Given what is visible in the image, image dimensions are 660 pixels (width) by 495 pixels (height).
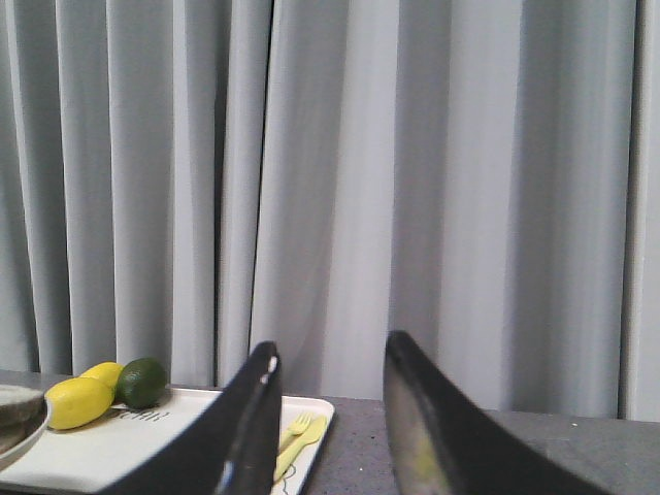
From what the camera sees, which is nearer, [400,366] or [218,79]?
[400,366]

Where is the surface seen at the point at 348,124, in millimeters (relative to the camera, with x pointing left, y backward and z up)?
(-33, -788, 173)

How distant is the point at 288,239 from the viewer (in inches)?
31.26

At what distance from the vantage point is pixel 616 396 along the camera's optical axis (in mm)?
715

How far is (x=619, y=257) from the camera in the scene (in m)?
0.700

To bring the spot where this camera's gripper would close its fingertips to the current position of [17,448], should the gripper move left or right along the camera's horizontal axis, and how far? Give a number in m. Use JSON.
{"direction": "left", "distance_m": 0.256}

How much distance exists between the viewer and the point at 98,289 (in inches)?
34.86

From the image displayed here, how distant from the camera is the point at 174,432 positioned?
2.168ft

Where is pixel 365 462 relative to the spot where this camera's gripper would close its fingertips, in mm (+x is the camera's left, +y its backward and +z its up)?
(-42, -477, -231)

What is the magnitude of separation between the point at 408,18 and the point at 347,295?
420 millimetres

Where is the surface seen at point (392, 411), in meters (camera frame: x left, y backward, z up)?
(-0.013, -0.101, -0.035)

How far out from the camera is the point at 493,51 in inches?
28.29

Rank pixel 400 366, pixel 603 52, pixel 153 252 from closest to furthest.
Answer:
pixel 400 366 < pixel 603 52 < pixel 153 252

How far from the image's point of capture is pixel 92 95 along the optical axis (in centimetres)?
83.5

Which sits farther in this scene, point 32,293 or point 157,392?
point 32,293

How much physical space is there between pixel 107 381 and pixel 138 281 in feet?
0.604

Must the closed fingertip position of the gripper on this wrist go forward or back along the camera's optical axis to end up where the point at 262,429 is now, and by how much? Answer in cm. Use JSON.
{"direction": "back", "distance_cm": 3.3}

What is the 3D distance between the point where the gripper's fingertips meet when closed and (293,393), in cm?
75.9

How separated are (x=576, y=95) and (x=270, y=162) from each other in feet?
1.461

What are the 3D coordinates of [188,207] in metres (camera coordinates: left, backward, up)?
(0.217, -0.794, 0.044)

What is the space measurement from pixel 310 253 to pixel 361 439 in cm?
29.8

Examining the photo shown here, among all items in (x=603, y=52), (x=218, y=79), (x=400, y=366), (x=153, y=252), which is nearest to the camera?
(x=400, y=366)

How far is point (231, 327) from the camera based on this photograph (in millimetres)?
808

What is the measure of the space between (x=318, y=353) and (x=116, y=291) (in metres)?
0.350

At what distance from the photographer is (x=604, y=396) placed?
0.713m

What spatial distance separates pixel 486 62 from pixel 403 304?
371 millimetres
